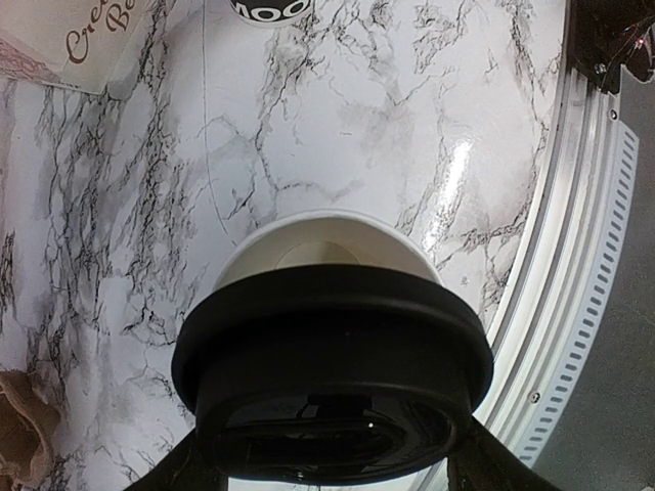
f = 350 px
Input: Find the distance between the spot at x=464, y=442 and the spot at x=194, y=47.
A) 42.5 cm
B) 27.0 cm
Output: B
Input: Depth estimate for the spot at x=136, y=42, please.
A) 20.0 cm
B) 40.1 cm
C) 80.5 cm
D) 10.0 cm
Output: A
Input: Looking at this photo, would you say the spot at x=280, y=457 is nearer to the camera than the spot at x=325, y=168?
A) No
B) Yes
Output: B
Input: nearer the camera? the spot at x=464, y=442 or the spot at x=194, y=47
A) the spot at x=194, y=47
B) the spot at x=464, y=442
Output: B
